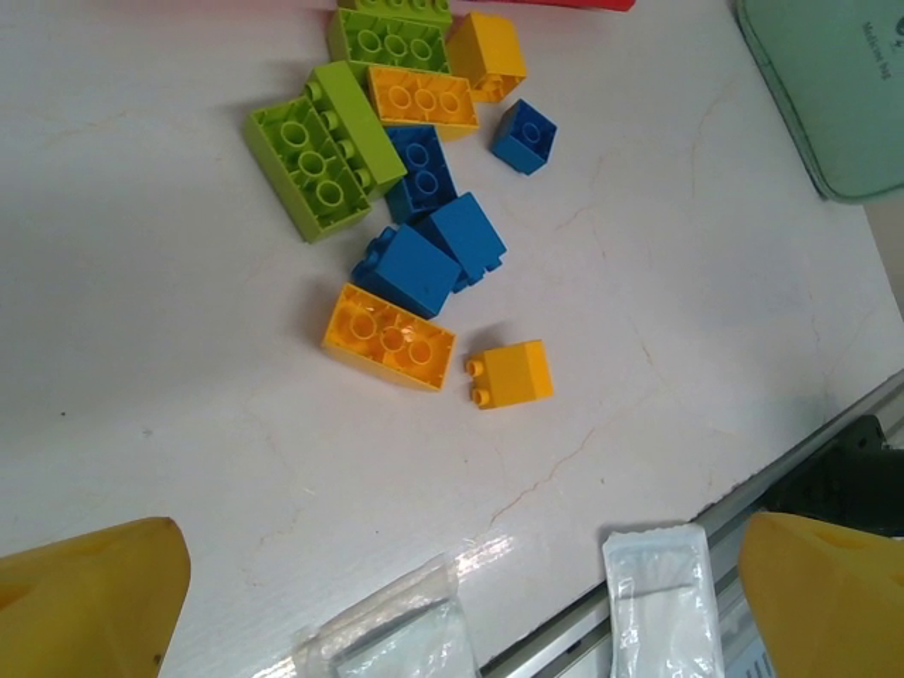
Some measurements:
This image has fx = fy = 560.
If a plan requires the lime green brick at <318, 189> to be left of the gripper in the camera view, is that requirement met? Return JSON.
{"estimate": "yes"}
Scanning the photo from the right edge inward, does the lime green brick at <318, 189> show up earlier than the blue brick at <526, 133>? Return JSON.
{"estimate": "no"}
